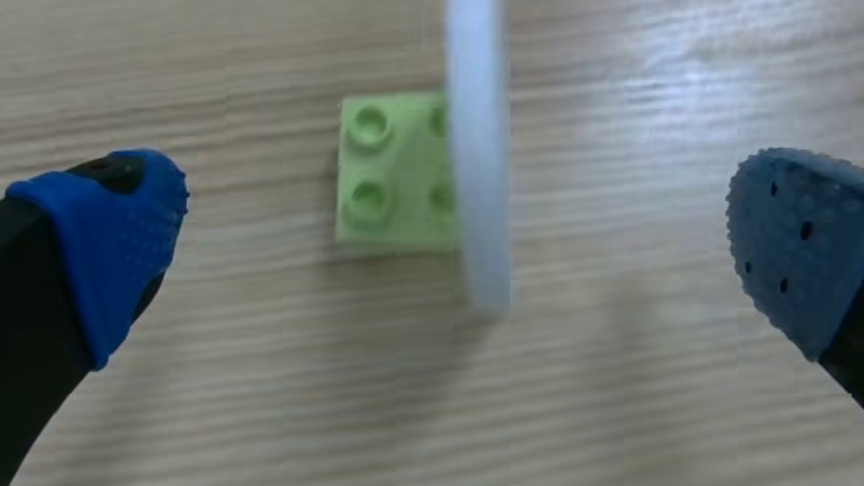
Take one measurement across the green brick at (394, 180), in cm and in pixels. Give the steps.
Real span ≈ 3.7 cm
Edges: (392, 95), (396, 252)
Apparent span = √((396 - 392)² + (252 - 95)²) = 157 px
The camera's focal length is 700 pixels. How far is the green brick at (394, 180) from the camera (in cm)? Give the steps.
Distance from the camera = focal length · real span / apparent span = 700 · 3.7 / 157 = 16.5 cm
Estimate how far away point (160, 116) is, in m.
0.19
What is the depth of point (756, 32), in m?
0.18
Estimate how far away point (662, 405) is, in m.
0.16
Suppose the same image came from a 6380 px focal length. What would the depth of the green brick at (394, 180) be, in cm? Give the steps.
Distance from the camera = focal length · real span / apparent span = 6380 · 3.7 / 157 = 150.4 cm
